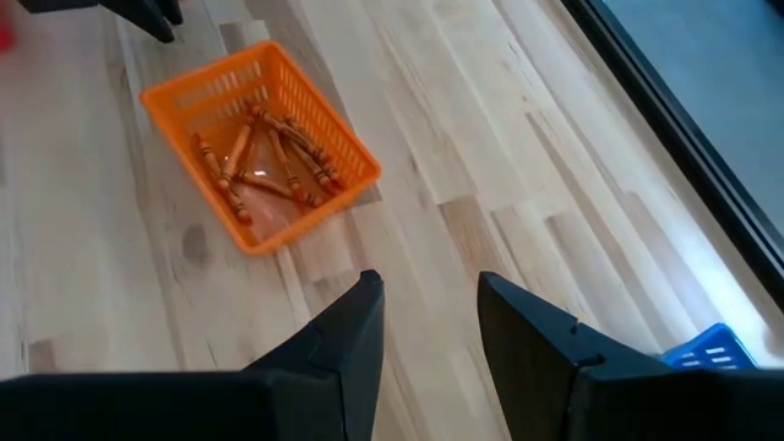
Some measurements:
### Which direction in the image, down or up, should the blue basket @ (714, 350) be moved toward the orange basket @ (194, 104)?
Up

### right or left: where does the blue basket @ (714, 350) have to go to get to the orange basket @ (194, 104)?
Left

